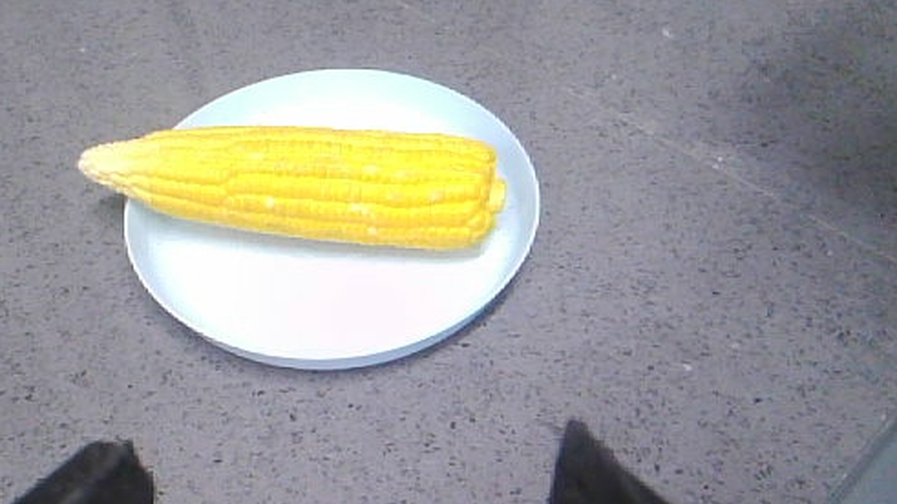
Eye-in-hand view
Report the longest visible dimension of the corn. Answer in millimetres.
184 mm
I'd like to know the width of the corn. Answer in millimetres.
46 mm
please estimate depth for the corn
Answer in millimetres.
367 mm
